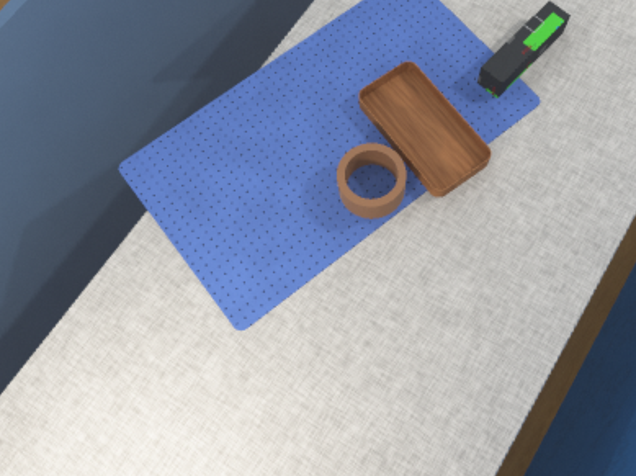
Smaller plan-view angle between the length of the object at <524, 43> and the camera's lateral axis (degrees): 45
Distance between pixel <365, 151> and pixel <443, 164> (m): 0.13
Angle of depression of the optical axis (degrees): 71
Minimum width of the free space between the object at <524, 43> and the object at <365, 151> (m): 0.19
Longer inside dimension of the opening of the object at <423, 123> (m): 0.20
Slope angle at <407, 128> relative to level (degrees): 0
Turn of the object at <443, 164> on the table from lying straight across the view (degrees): 56
